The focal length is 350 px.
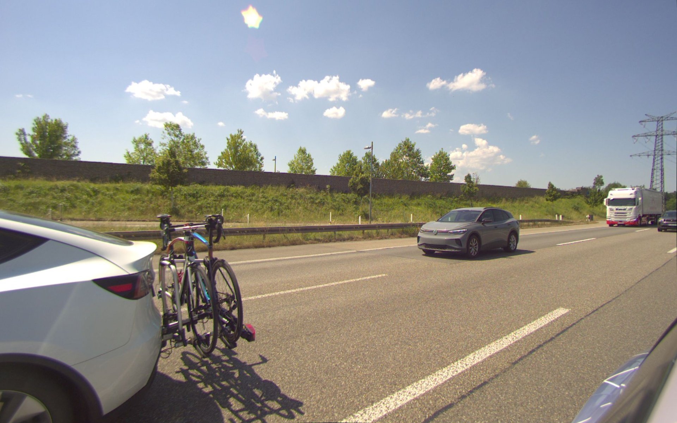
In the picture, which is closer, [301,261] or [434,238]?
[301,261]

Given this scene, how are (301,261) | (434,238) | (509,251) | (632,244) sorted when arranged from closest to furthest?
(301,261) < (434,238) < (509,251) < (632,244)

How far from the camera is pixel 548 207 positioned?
61.8 meters

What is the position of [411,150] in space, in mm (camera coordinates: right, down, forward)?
(12975, -9130, 58345)

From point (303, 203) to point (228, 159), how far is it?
979 centimetres

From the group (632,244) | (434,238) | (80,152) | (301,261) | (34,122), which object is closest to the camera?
(301,261)

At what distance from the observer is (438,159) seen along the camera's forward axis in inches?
2539

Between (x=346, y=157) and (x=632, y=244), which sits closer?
(x=632, y=244)

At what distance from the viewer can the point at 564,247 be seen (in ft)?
45.2

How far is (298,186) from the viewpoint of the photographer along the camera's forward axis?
40287 millimetres

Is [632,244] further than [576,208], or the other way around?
[576,208]

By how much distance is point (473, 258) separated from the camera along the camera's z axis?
10.8 meters

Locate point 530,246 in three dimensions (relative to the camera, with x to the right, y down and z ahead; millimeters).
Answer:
(8098, 1531, 14429)

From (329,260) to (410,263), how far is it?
7.49 feet

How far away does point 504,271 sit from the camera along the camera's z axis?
8485 millimetres

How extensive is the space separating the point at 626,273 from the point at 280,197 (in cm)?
3121

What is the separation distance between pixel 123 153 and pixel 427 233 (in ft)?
183

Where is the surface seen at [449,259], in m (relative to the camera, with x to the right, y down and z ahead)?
(3.47, 1.50, 10.51)

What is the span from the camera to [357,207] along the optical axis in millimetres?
40793

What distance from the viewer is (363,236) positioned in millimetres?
17889

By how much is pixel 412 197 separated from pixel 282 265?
40.6 metres

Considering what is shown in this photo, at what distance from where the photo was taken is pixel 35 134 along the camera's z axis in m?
29.8

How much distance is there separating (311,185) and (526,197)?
141ft
